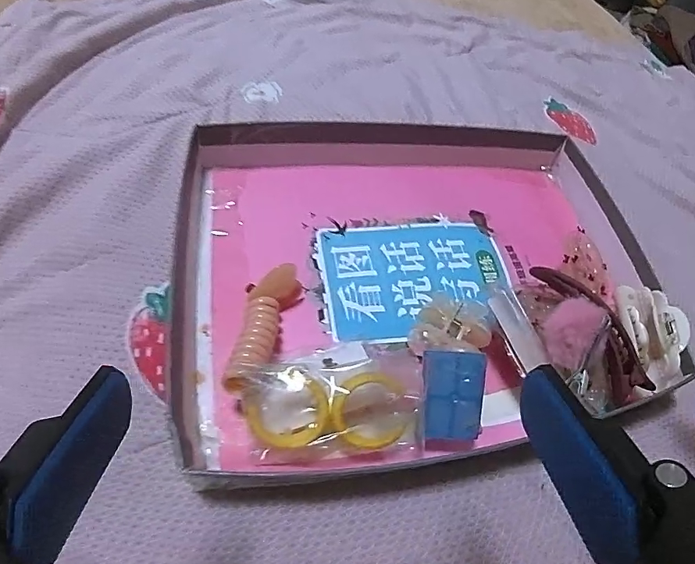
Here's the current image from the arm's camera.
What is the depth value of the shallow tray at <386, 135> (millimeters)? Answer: 339 millimeters
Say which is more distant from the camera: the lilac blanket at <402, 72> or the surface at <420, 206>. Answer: The lilac blanket at <402, 72>
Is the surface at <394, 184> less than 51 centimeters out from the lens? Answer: Yes
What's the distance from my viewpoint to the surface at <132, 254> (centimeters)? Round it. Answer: 27 centimeters
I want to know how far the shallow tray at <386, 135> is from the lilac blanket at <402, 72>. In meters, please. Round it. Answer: 0.14 meters
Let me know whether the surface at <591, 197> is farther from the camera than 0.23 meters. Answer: Yes
